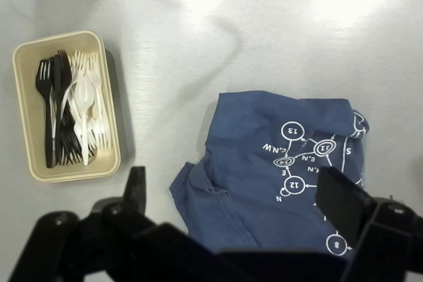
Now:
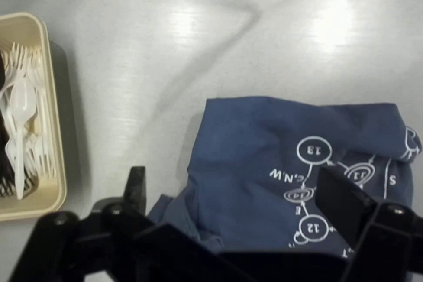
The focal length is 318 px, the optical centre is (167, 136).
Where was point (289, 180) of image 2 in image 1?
[276, 151]
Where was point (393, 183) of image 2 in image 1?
[349, 153]
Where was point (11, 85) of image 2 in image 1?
[75, 83]
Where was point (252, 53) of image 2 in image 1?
[254, 57]
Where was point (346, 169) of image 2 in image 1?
[316, 143]
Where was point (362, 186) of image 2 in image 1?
[327, 155]
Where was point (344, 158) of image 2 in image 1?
[313, 136]
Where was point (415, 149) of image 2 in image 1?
[363, 129]
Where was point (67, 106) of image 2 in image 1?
[115, 97]
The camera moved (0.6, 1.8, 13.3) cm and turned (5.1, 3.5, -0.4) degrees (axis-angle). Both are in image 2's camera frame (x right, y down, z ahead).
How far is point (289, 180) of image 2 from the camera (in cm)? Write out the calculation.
Same point in image 1: (276, 151)
Lens distortion: small
Corrected for the turn = (276, 151) rotated by (-5.1, -3.5, 0.4) degrees = (255, 180)
Parallax in x = 255 - 289 = -34 px
Pixels from centre = 255 - 167 = 88 px
Depth = (focal length · move right - pixels from centre · move ahead) / parallax = (318 · 0.6 - 88 · 13.3) / (-34) = (190.8 - 1170.4) / (-34) = -979.6 / (-34) = 28.8 cm
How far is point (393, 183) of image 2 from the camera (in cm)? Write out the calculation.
Same point in image 1: (349, 153)
Lens distortion: small
Corrected for the turn = (349, 153) rotated by (-5.1, -3.5, 0.4) degrees = (325, 182)
Parallax in x = 325 - 393 = -68 px
Pixels from centre = 325 - 167 = 158 px
Depth = (focal length · move right - pixels from centre · move ahead) / parallax = (318 · 0.6 - 158 · 13.3) / (-68) = (190.8 - 2101.4) / (-68) = -1910.6 / (-68) = 28.1 cm
